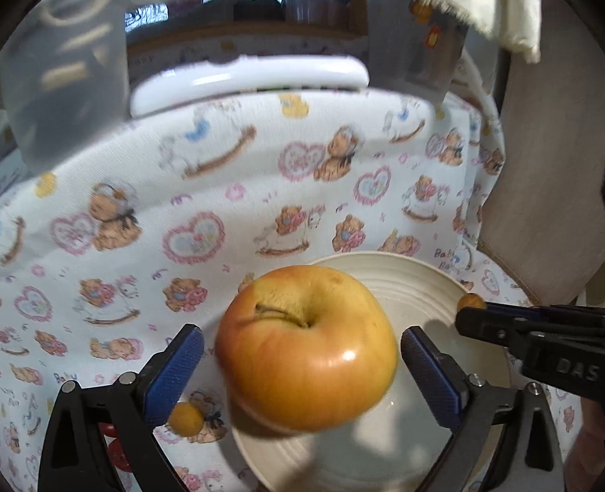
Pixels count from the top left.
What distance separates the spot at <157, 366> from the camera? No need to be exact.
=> 7 cm
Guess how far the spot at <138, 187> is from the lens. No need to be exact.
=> 9 cm
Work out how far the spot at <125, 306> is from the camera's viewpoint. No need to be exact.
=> 12 cm
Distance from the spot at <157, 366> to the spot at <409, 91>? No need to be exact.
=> 23 cm
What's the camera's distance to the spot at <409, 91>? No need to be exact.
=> 15 cm
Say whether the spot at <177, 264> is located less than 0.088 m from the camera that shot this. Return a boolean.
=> False
